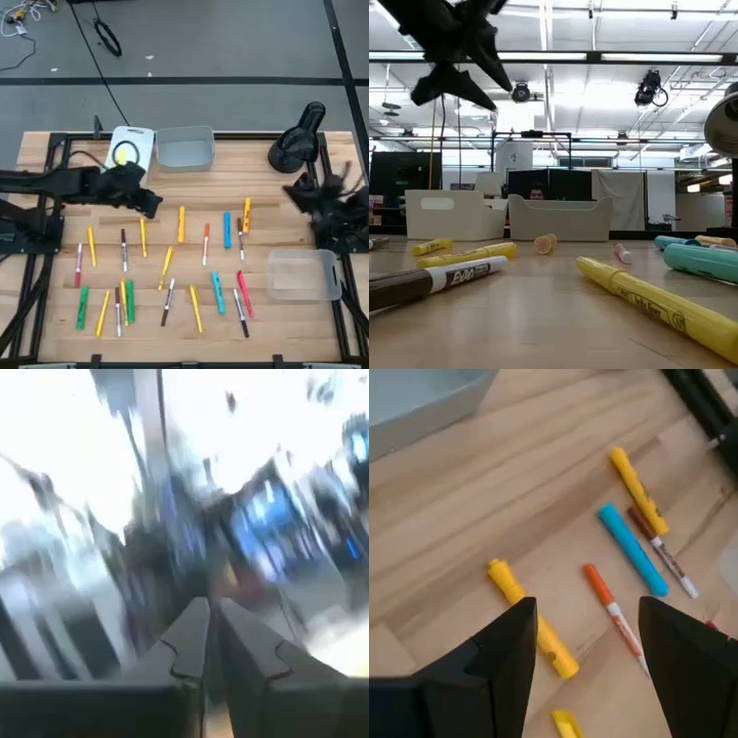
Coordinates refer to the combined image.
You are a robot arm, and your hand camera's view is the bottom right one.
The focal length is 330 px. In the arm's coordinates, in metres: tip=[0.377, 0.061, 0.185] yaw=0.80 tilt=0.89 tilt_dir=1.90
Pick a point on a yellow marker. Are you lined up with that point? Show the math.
Yellow marker: at (556, 652)
Where the gripper would land if lowered straight down: (457, 666)
Error right in the picture ≈ 0.078 m
Error up in the picture ≈ 0.013 m
Picture right, in the arm's axes = (cos(yaw), sin(yaw)) = (cos(0.80), sin(0.80)) = (0.697, 0.717)
Picture up, in the arm's axes = (-sin(yaw), cos(yaw)) = (-0.717, 0.697)
Move = error right * picture right + error up * picture up = 0.078 * (0.697, 0.717) + 0.013 * (-0.717, 0.697) = (0.045, 0.065) m
Target = tip + move = (0.377, 0.061) + (0.045, 0.065) = (0.422, 0.126) m
Distance to move = sqrt(0.045^2 + 0.065^2) = 0.079 m
Lined up (within 0.02 m)? 0.079 >= 0.02, so no
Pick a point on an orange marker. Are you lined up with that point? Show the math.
Orange marker: at (612, 610)
Where the gripper would land if lowered straight down: (457, 666)
Error right in the picture ≈ 0.147 m
Error up in the picture ≈ 0.060 m
Picture right, in the arm's axes = (cos(yaw), sin(yaw)) = (cos(0.80), sin(0.80)) = (0.697, 0.717)
Picture up, in the arm's axes = (-sin(yaw), cos(yaw)) = (-0.717, 0.697)
Move = error right * picture right + error up * picture up = 0.147 * (0.697, 0.717) + 0.060 * (-0.717, 0.697) = (0.059, 0.147) m
Target = tip + move = (0.377, 0.061) + (0.059, 0.147) = (0.436, 0.208) m
Distance to move = sqrt(0.059^2 + 0.147^2) = 0.158 m
Lined up (within 0.02 m)? 0.158 >= 0.02, so no
